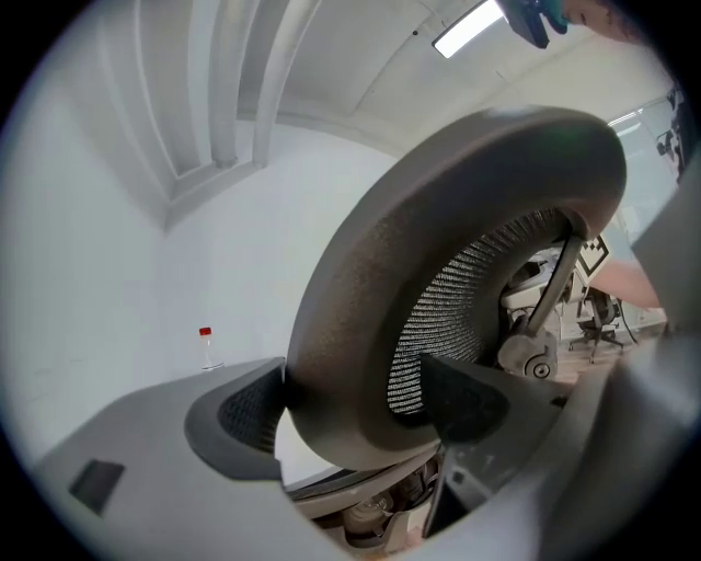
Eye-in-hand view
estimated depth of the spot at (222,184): 72.0 centimeters.
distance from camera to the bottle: 34.1 centimeters.
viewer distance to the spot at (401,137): 203.5 centimeters.
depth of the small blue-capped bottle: Not visible.
